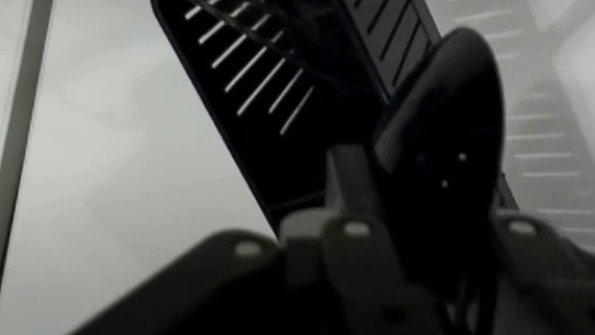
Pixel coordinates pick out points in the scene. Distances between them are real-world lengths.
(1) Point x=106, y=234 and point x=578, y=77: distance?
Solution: 11.4 in or so.
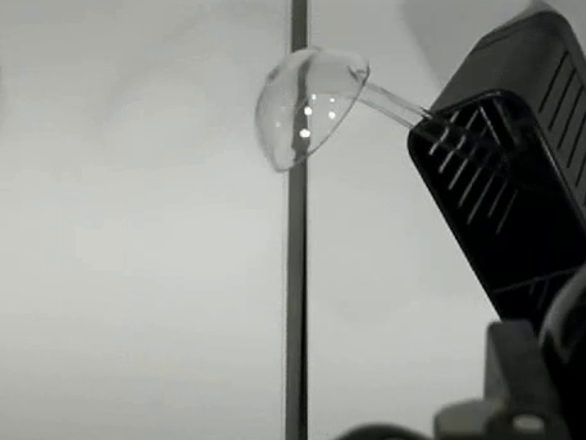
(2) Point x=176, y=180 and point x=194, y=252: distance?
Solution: 2.3 in or so.
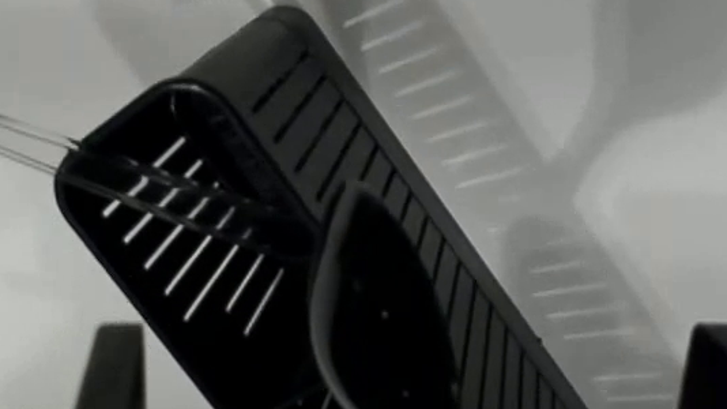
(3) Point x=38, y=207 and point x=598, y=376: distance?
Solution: 9.3 in or so.
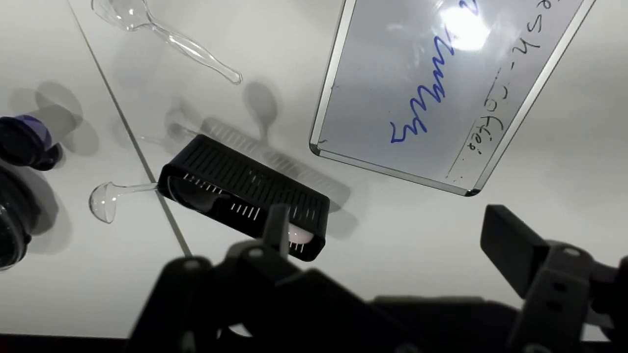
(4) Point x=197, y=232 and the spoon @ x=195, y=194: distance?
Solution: 11.1 in or so.
